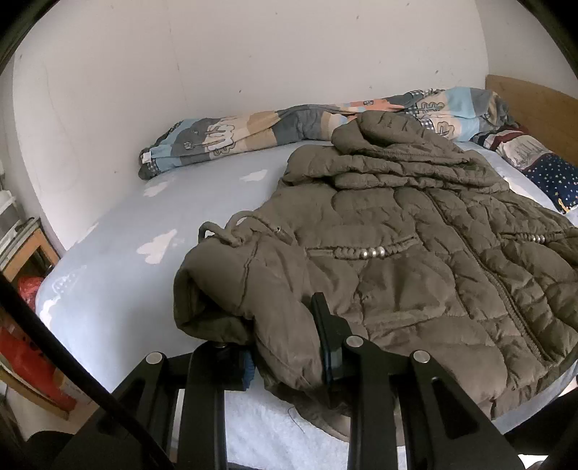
Query: is the surface at 143,144 nearer to camera compared to the surface at 132,363
True or false?
Result: false
Query: Where along the depth axis is the surface at 158,225, counting from the camera?
Result: 43.7 cm
Query: how far away is the surface at 133,99 from the camera in this shot
Result: 67.8 cm
Query: How far into the scene is the surface at 274,328, counting from the camera?
Result: 8.0 cm
Query: What distance is there between the surface at 158,225 and the surface at 132,363?
Result: 32.8 cm
Query: What's the as-the-crow-flies distance from the surface at 240,357 to the surface at 274,328?
Result: 1.8 cm
Query: I'm wondering how far the surface at 133,99 is from the surface at 143,144.
Result: 24.0 cm
Query: Guess how far the surface at 240,357 is from the lens.
Result: 7.7 cm
